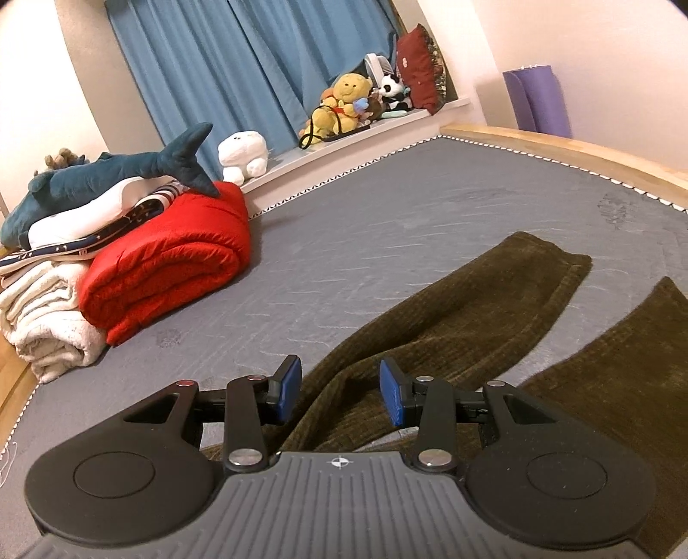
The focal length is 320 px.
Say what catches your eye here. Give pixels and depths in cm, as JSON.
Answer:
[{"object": "pants", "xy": [452, 327], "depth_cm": 40.0}]

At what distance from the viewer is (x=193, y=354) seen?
0.650 metres

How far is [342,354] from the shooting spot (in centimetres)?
39.0

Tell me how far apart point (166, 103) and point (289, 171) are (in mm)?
1056

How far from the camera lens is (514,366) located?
0.322m

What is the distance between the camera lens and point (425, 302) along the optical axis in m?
0.430

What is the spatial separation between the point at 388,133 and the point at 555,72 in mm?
769

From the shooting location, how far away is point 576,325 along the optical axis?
0.318m

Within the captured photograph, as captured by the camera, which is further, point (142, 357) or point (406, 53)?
point (406, 53)

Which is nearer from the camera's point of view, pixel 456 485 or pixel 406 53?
pixel 456 485

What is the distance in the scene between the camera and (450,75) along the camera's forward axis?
1130mm

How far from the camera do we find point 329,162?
1315 mm

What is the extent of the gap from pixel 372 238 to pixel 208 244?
1.427 feet

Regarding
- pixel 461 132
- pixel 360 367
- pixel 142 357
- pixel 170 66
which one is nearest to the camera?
pixel 360 367

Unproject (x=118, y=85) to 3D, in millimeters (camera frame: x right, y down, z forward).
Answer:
(-1286, -1170, 1213)

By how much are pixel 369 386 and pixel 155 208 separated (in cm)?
87.4

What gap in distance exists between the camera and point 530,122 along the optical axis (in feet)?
2.953

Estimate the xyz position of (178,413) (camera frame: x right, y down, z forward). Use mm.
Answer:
(-43, 32, 72)
